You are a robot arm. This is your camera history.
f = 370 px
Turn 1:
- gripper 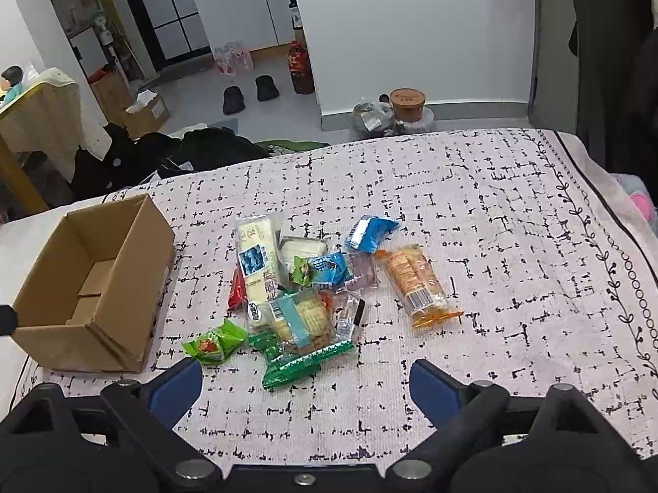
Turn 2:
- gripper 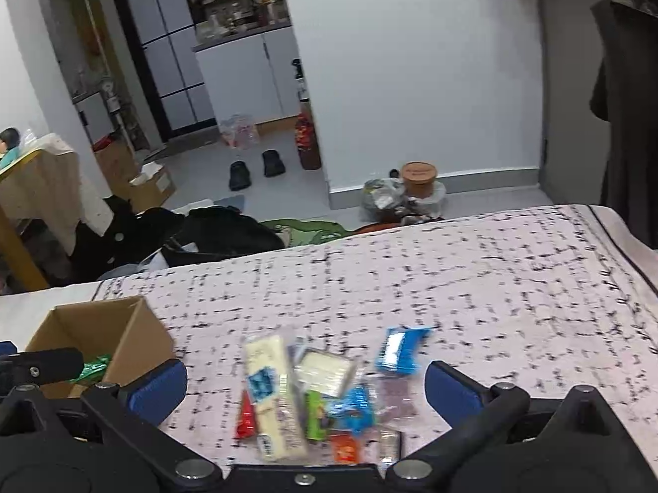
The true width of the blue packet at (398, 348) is 3.4 centimetres.
